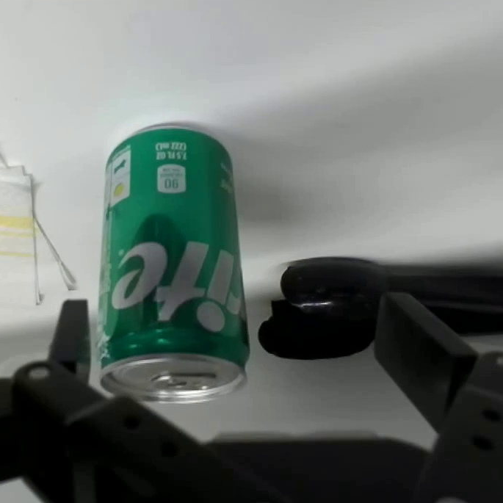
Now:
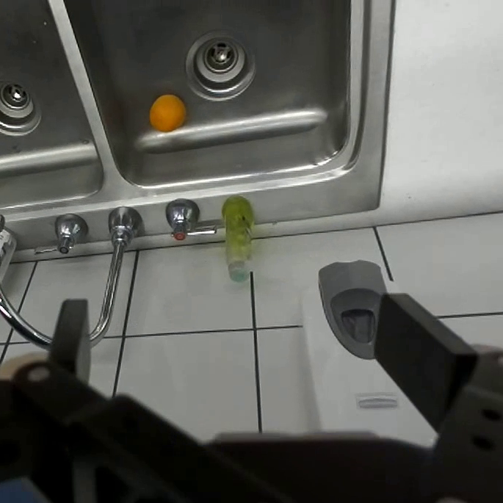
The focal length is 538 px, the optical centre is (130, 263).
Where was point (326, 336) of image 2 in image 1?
out of view
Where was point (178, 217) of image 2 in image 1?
out of view
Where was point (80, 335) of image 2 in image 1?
on the gripper
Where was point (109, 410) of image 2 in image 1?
on the gripper
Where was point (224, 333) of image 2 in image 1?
out of view
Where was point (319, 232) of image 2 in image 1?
out of view
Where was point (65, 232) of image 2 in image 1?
out of view
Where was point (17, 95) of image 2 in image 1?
out of view
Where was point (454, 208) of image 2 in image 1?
out of view
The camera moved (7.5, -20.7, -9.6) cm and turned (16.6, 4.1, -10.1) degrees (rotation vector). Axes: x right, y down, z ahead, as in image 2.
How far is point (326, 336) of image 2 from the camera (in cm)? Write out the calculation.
Same point in image 1: out of view, so can't triangulate
Estimated depth ~ 69.8 cm
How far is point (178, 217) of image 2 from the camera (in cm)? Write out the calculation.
Same point in image 1: out of view, so can't triangulate
Estimated depth ~ 90.2 cm
